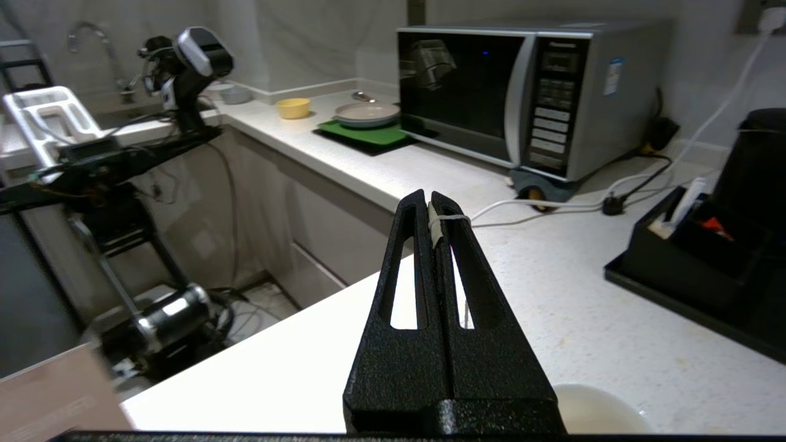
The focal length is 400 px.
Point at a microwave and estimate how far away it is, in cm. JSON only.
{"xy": [528, 101], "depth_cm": 73.0}
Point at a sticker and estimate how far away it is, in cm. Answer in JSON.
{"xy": [611, 77], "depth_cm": 69.3}
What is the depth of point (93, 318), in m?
1.45
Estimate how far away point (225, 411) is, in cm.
39.3
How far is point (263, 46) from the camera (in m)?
1.41
